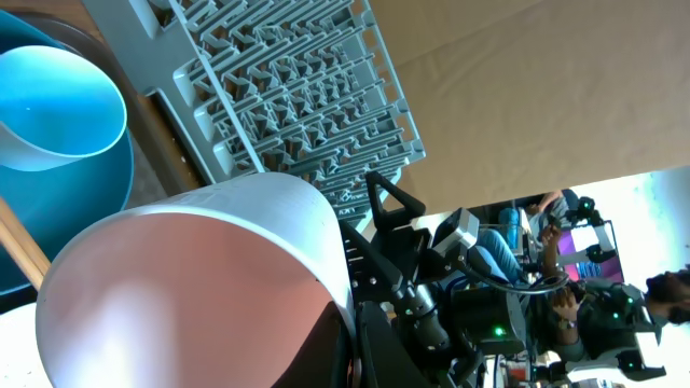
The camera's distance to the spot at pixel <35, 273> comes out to 22.1 cm.
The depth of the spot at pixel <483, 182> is 89.7 cm.
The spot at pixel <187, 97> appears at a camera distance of 35.0 cm.
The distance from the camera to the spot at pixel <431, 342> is 38.2 cm.
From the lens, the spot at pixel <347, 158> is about 66.6 cm away.
